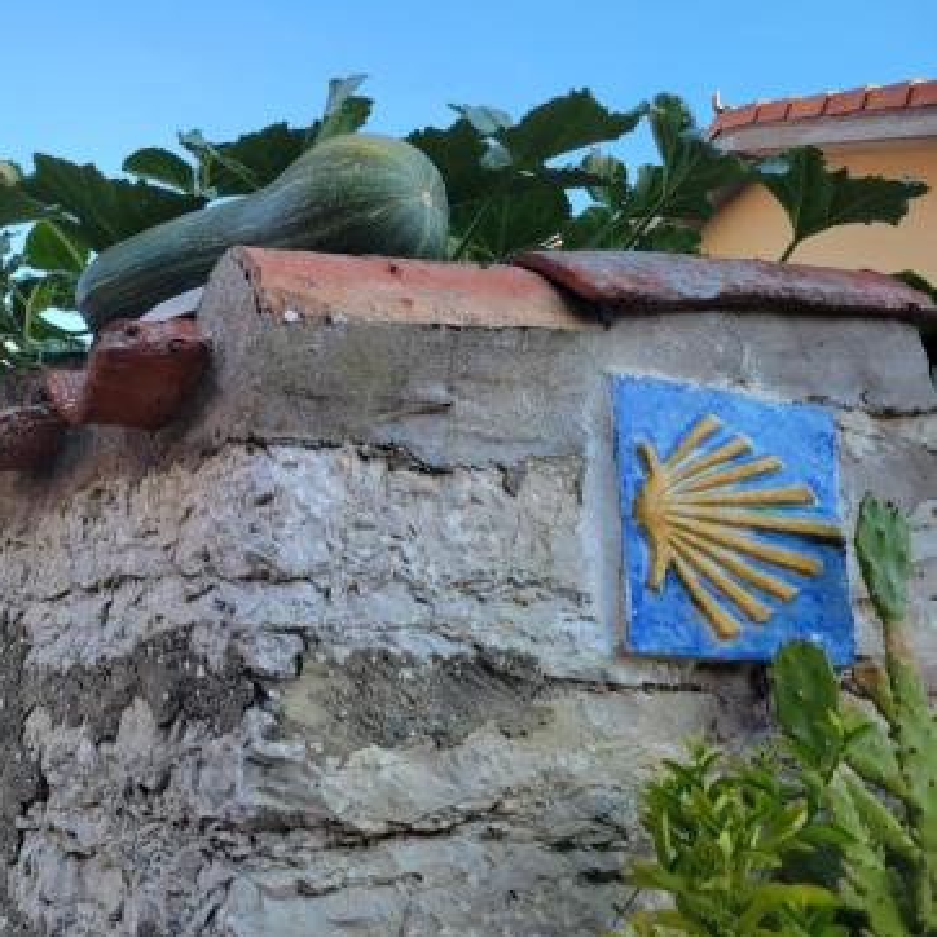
I'd like the distance from the camera to the yellow scallop shell symbol. Report lengths in feet.
5.7 feet

What's the z-distance of the blue ceramic tile @ (728, 524) from the camera? Report lengths in feet.
5.7 feet

Depth of the point at (720, 332) from the viewer? Report lengths in feet.
5.9 feet

Give the 3D distance separating the blue ceramic tile @ (728, 524) and the point at (249, 490). Report lengths in feet.
1.4 feet

